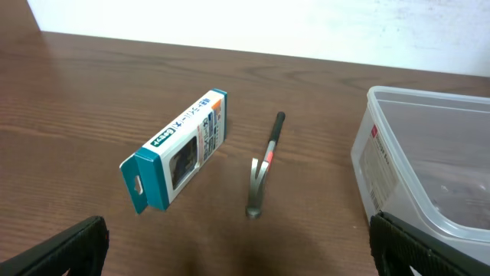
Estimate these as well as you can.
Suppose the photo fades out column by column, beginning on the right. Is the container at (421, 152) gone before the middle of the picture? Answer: yes
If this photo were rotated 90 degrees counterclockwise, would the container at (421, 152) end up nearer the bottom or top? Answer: top
